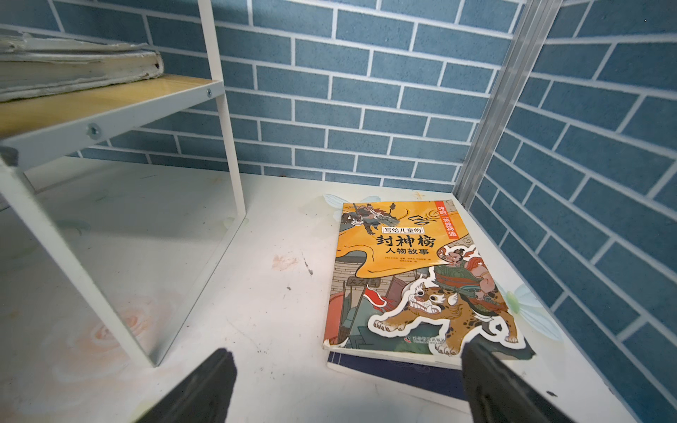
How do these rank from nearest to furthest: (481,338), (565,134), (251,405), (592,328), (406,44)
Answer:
(251,405), (481,338), (592,328), (565,134), (406,44)

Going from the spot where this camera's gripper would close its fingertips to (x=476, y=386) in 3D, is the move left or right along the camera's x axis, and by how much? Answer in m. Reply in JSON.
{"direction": "right", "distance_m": 0.049}

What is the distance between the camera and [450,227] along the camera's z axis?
1.090ft

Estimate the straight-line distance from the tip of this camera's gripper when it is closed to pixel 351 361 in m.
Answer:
0.129

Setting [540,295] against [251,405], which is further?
[540,295]

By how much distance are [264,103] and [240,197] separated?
0.190 metres

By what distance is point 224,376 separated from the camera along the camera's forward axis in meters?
0.091

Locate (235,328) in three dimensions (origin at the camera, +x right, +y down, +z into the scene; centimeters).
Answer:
(-9.8, 9.5, 21.9)

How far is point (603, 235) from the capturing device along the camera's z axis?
0.897ft

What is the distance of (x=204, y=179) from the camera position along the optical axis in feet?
1.432

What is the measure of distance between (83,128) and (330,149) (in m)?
0.387

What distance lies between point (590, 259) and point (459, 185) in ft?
0.859

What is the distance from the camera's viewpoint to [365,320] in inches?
8.82

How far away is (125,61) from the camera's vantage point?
0.646 ft

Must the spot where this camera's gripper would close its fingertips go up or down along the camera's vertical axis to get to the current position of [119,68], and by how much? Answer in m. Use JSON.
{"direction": "up", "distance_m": 0.164}

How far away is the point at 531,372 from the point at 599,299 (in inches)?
5.55

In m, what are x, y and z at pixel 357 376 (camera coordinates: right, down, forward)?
(0.013, 0.123, 0.198)

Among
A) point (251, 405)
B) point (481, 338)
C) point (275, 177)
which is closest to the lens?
point (251, 405)

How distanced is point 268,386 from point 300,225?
203 mm

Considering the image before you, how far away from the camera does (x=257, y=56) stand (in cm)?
39.3

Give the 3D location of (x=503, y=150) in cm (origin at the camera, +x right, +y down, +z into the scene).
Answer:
(29.4, -11.5, 43.2)

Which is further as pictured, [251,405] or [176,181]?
[176,181]

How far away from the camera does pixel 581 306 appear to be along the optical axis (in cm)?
29.3

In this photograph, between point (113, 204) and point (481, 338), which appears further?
point (113, 204)

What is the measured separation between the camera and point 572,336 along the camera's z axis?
0.300m

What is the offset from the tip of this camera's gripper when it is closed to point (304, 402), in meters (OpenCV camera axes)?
(-0.029, 0.079, 0.084)

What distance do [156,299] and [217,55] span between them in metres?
0.242
